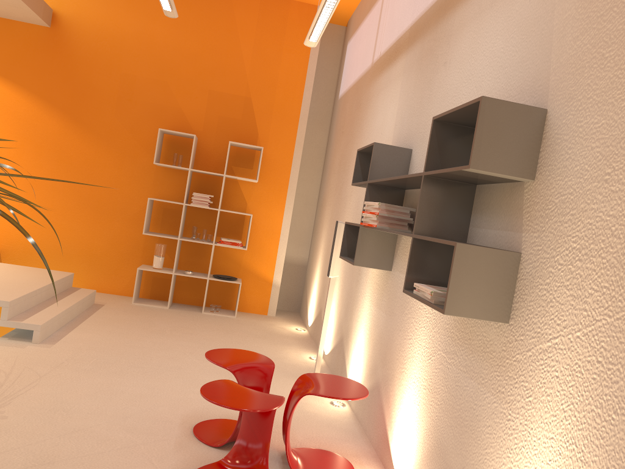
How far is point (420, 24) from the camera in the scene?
12.2ft

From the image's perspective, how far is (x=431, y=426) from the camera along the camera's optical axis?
8.20ft

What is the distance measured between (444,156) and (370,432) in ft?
6.12

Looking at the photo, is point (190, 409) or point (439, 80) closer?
point (439, 80)

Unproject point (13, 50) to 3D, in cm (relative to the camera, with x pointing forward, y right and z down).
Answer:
(615, -340, -208)

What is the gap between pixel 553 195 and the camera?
1826 mm

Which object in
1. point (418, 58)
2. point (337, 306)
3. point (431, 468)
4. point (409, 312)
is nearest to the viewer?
point (431, 468)

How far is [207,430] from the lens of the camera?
3.11 meters

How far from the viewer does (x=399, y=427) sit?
2.90m

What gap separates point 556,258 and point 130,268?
559cm

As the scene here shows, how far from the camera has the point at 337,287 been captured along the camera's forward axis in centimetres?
501

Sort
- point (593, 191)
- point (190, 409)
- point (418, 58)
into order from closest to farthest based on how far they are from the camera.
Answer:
point (593, 191) < point (190, 409) < point (418, 58)

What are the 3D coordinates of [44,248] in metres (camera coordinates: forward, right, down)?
(6.33, -3.14, 0.17)

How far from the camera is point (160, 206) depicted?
648cm

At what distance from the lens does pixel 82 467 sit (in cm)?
251

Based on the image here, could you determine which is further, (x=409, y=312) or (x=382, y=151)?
(x=382, y=151)

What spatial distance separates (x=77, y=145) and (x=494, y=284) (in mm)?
5648

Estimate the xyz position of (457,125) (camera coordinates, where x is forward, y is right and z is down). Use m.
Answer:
(2.40, 0.64, -0.48)

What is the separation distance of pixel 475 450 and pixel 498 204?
0.97 metres

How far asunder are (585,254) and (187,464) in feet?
6.91

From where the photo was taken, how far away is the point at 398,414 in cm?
295

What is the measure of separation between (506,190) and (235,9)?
17.3 ft

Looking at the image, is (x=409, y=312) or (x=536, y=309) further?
(x=409, y=312)
